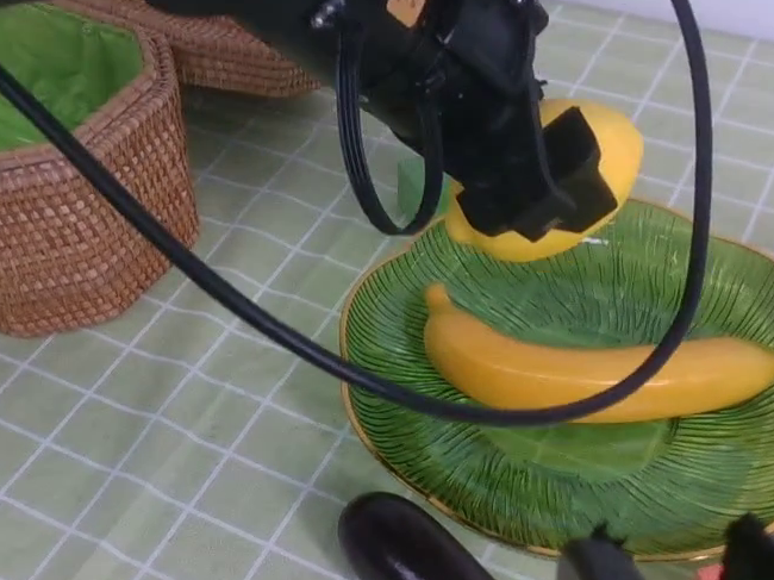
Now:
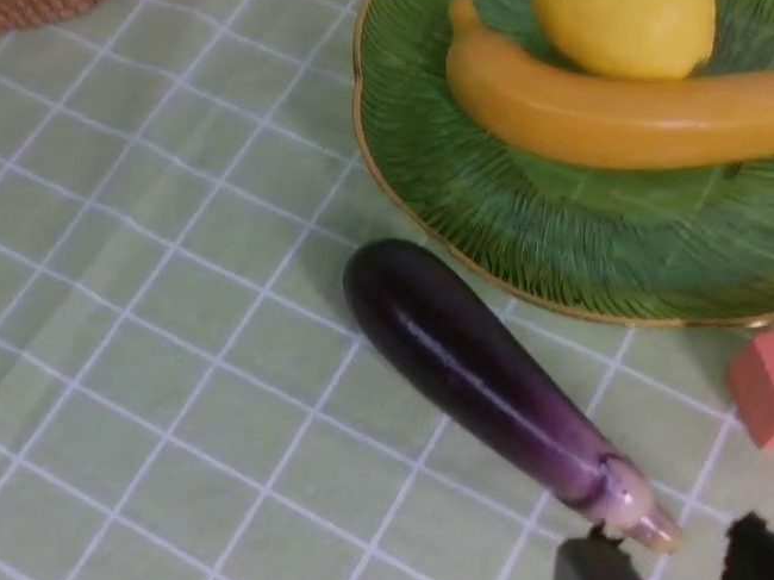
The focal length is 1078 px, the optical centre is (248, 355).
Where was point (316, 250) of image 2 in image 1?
[313, 509]
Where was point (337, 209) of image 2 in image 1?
[331, 473]
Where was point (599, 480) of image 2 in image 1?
out of view
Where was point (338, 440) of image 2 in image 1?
out of view
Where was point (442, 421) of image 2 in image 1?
out of view
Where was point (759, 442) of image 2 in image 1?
out of view
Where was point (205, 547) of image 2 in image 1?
out of view
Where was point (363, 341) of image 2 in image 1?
out of view
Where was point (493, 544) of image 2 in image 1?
out of view
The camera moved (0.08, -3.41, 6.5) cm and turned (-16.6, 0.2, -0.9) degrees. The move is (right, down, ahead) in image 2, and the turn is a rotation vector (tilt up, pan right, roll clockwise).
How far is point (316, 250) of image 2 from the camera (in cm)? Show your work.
Match in image 1: (313, 509)
Lens distortion: small
Without the rotation = (313, 509) rotated by (16.6, -0.2, 0.9) degrees = (309, 195)
Shift in y = 195 - 250 = -55 px
Pixels from centre = 195 - 355 = -160 px
Depth = (focal length * move down - pixels from centre * move ahead) / shift = (1078 * (-3.41) - (-160) * 6.5) / (-55) = (-3675.98 - (-1040)) / (-55) = -2635.98 / (-55) = 47.9 cm
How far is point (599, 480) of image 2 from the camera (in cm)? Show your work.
Match in image 1: out of view, so can't triangulate
Depth ≈ 40.1 cm
